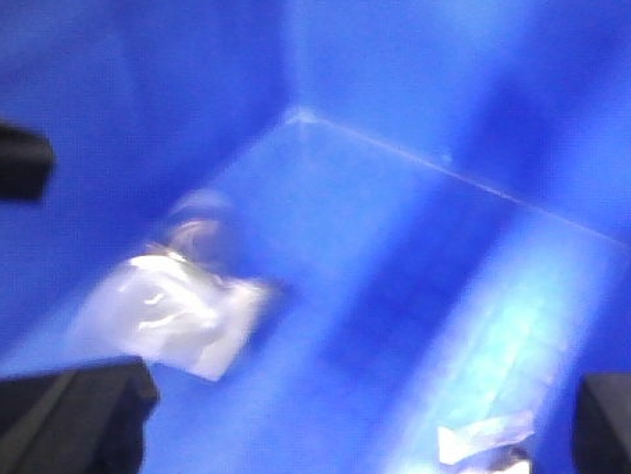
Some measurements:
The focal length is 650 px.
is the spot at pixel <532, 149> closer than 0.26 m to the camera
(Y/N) N
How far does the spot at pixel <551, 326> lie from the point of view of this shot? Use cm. 34.8 cm
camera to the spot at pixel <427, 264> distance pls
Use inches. 14.8 in
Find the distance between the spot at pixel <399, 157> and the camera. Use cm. 41.4 cm
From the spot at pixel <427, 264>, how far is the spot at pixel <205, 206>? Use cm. 13.8 cm
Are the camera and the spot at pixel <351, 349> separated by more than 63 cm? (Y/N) N
